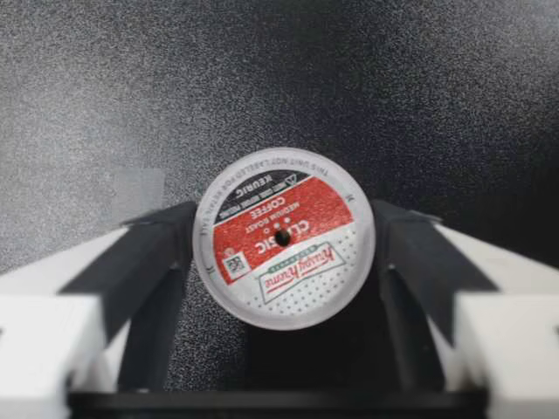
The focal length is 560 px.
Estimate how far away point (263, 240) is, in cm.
15.3
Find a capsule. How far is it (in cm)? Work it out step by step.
Position in the image: (284, 249)
Opposite edges: (271, 329), (296, 149)
Apparent size = sqrt((296 - 271)**2 + (329 - 149)**2) = 182 px
Real size ~ 4.9 cm
Distance from the camera = focal length * real size / apparent size = 560 * 4.9 / 182 = 15.1 cm
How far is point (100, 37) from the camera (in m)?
0.20
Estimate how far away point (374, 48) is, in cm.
19.6
